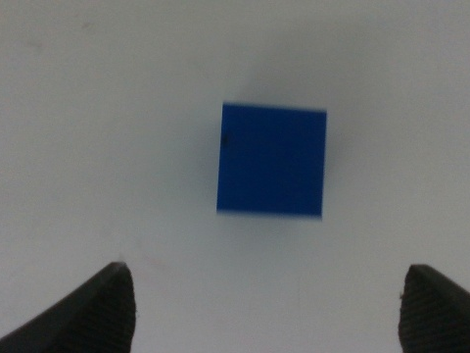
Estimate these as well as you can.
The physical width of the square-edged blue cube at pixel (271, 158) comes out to 1.9 inches.
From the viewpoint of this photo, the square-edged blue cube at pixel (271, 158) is 8.1 inches away.
